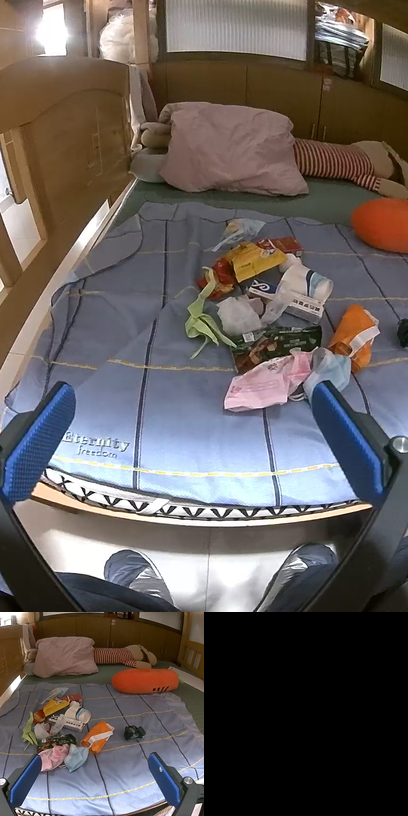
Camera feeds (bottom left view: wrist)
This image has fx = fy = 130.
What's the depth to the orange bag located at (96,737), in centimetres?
40.1 cm
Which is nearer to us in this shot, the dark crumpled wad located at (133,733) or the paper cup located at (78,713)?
the dark crumpled wad
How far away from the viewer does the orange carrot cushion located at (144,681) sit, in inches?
25.1 in
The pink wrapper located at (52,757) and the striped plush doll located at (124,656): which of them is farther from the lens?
the striped plush doll
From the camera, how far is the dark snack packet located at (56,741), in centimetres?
39.5 cm
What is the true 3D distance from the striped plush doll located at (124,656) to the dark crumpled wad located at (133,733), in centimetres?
90.8 cm
